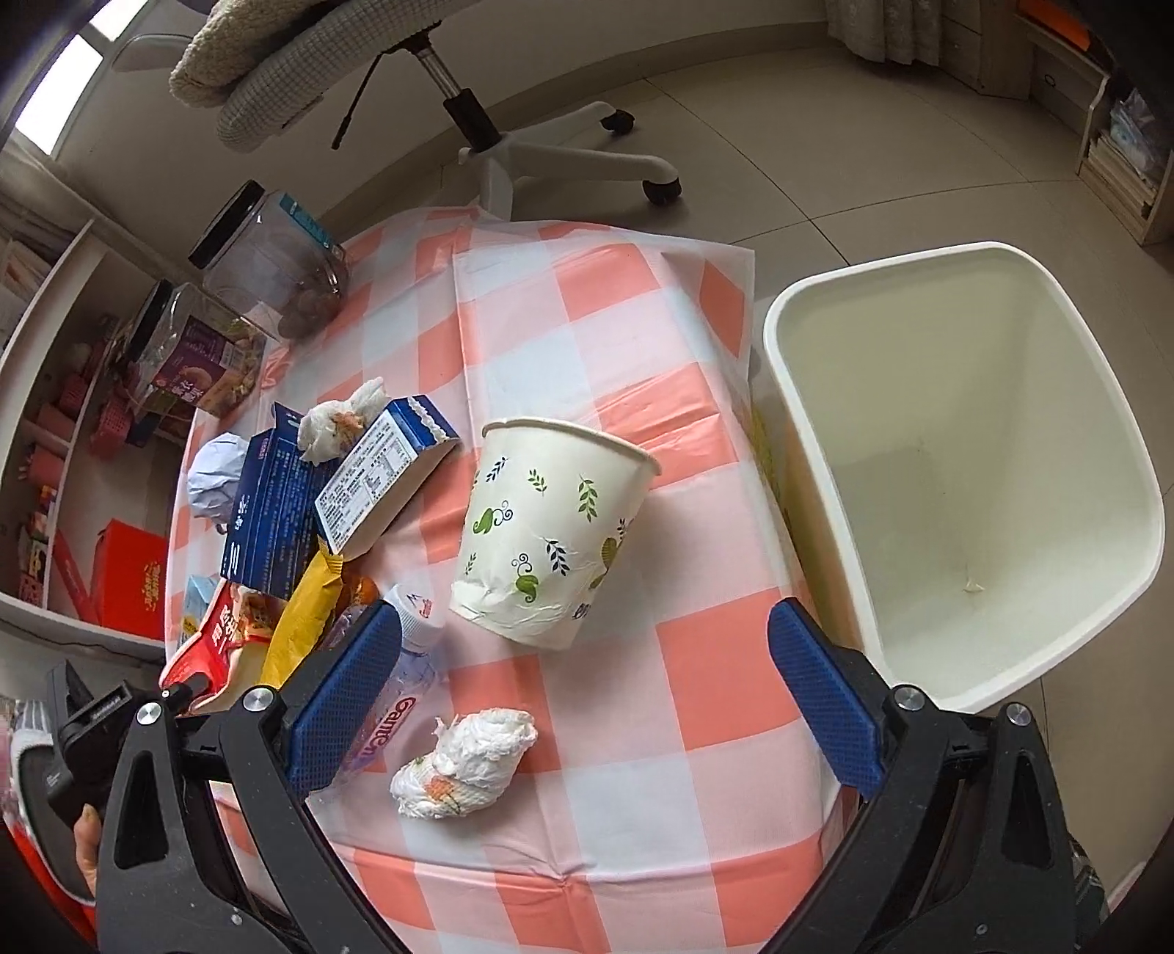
In reality, the paper cup near (551, 535) is 64mm wide.
Of the crumpled tissue near (466, 764) and the white trash bin near (969, 469), the one with the larger depth is the white trash bin.
